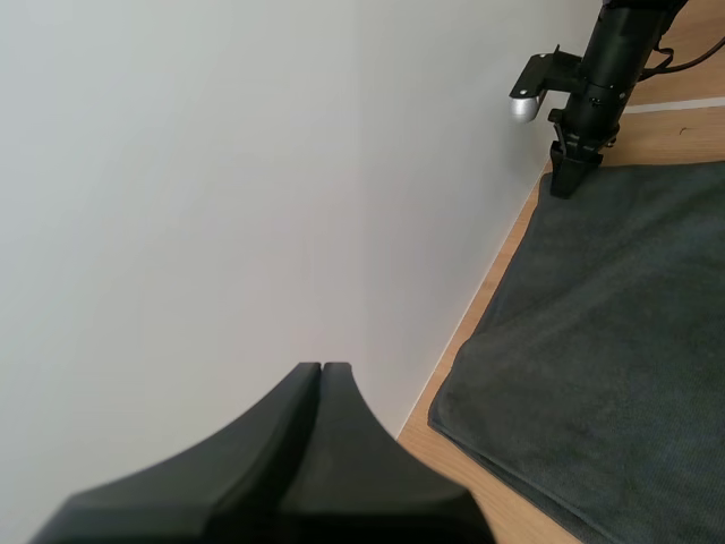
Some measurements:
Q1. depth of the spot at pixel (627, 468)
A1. 37.4 cm

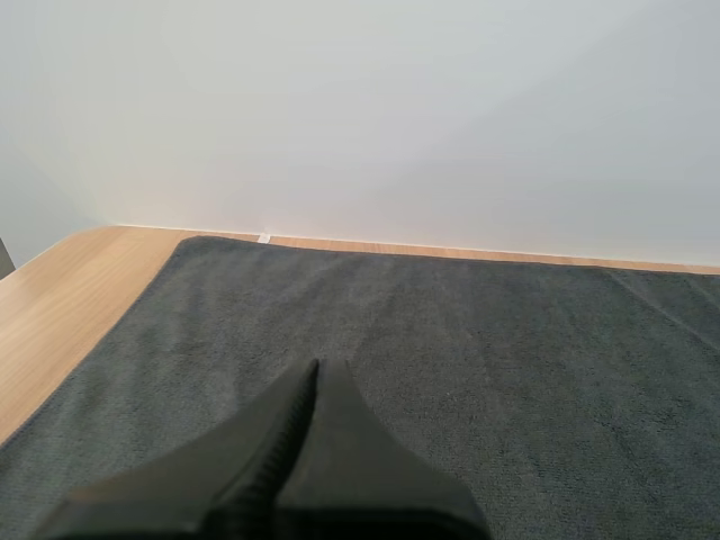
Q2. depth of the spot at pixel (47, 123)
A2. 44.9 cm

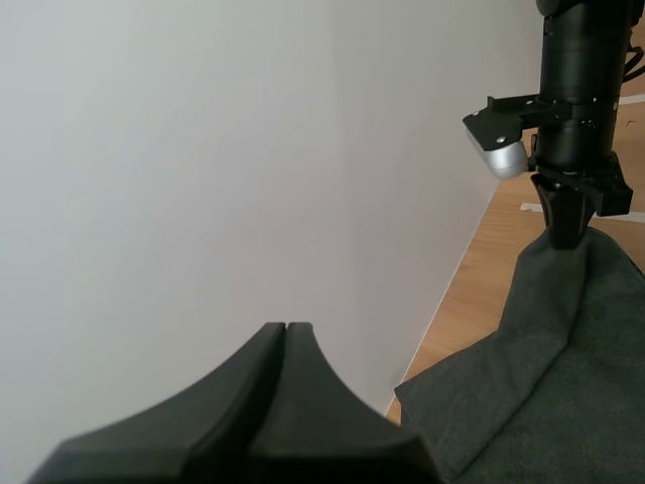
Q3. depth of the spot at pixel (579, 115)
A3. 29.9 cm

